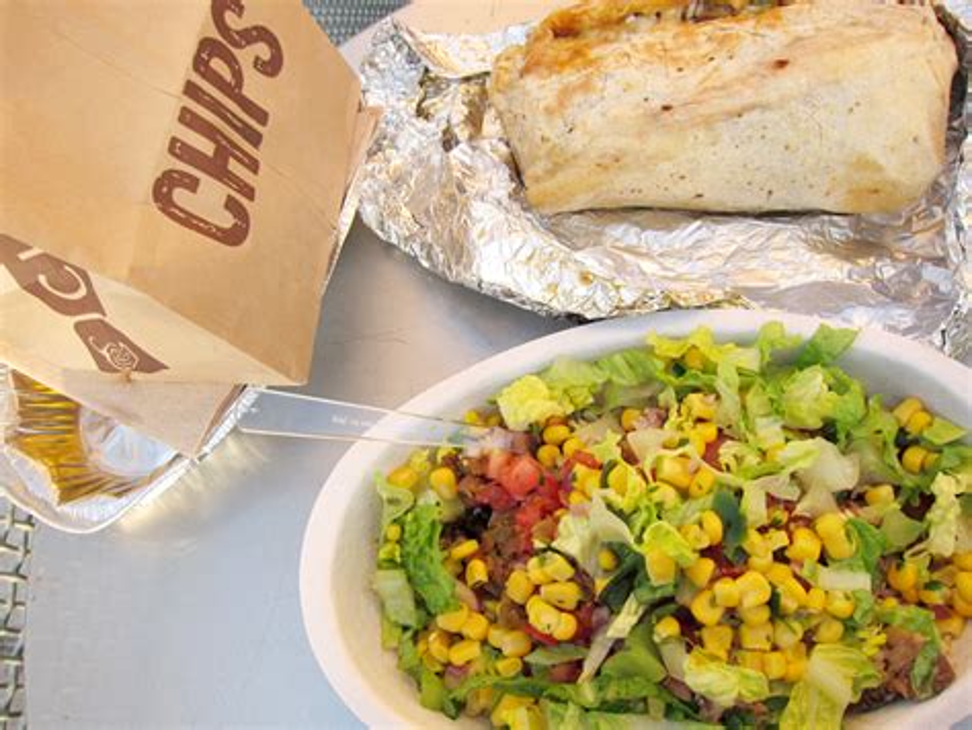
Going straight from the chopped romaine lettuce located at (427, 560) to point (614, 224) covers 6 inches.
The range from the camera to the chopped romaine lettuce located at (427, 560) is 18 inches.
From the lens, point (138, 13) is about 17 inches away.
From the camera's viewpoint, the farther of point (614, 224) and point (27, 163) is point (614, 224).
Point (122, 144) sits 17 inches from the camera.
